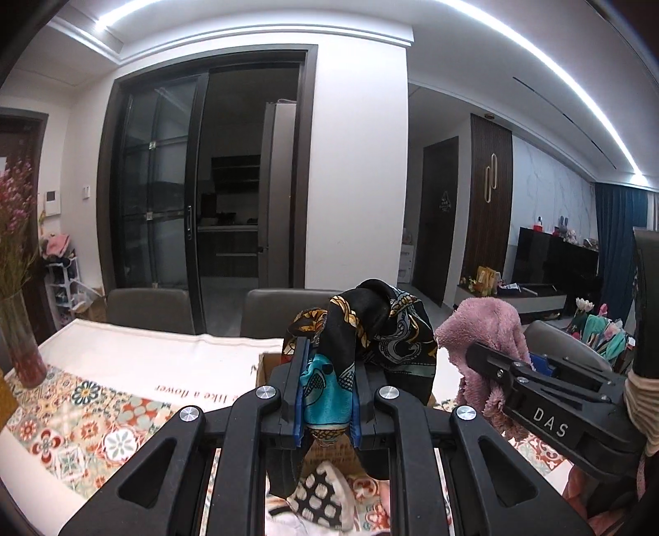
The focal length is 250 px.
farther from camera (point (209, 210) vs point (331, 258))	Point (209, 210).
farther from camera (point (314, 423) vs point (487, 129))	Point (487, 129).
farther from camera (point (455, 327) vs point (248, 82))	Point (248, 82).
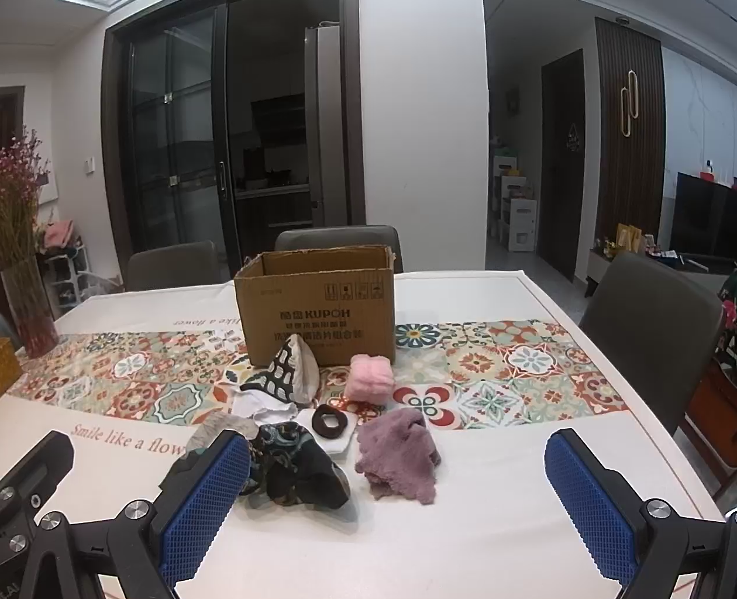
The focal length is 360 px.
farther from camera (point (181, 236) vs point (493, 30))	Point (493, 30).
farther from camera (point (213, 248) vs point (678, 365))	Point (213, 248).
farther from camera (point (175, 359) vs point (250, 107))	Point (250, 107).
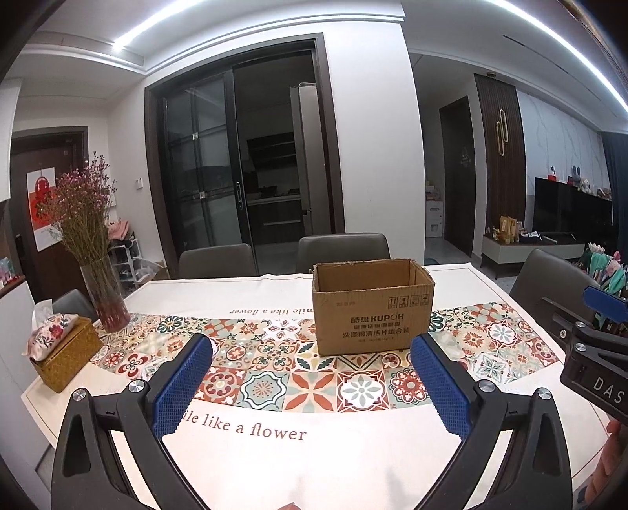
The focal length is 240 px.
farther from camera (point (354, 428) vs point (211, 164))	Point (211, 164).
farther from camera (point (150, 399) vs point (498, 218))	Point (498, 218).
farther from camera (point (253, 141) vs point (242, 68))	Point (253, 141).
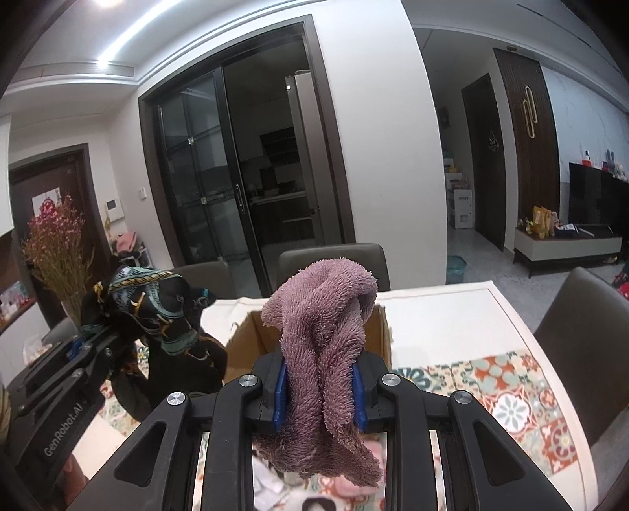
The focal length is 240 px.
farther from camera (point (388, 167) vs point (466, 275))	Point (466, 275).
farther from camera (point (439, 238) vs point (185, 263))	Point (185, 263).
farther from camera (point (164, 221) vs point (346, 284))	Point (164, 221).
